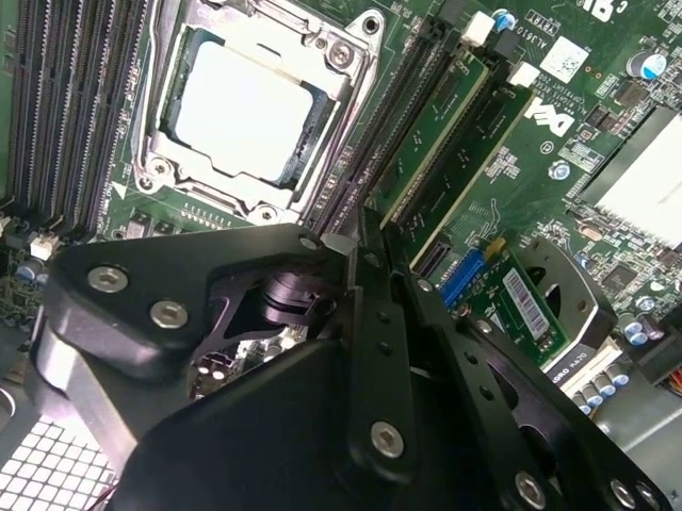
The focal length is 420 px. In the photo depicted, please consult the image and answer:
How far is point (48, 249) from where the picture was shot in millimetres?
177

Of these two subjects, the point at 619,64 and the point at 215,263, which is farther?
the point at 619,64

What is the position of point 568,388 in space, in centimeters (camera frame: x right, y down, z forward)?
(11.7, 7.0, 21.4)

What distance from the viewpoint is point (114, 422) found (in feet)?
0.211

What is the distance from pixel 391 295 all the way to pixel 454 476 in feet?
0.206

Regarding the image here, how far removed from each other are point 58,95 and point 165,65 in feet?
0.149

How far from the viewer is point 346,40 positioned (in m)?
0.144

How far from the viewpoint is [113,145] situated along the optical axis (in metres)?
0.169

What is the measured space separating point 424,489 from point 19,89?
0.189 meters

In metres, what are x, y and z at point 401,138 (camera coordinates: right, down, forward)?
(0.024, -0.044, 0.163)

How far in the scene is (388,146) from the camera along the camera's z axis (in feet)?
0.541

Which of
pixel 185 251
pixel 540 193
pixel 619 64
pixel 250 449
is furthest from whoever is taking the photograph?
pixel 540 193

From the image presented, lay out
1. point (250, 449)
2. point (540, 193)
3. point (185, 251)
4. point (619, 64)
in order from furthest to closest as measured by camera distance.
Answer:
point (540, 193) → point (619, 64) → point (185, 251) → point (250, 449)

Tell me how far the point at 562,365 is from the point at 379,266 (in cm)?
6.6

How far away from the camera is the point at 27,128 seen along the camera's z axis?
0.539 feet

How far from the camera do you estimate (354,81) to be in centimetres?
15.1

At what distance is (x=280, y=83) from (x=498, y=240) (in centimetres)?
10.8

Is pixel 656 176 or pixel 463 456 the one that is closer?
pixel 463 456

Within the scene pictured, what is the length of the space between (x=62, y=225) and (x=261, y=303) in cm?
12.6

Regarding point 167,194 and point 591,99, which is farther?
point 167,194

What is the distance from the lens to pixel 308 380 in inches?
3.05

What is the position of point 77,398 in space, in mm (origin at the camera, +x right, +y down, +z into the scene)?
(-45, 25, 71)

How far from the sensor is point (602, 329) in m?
0.126
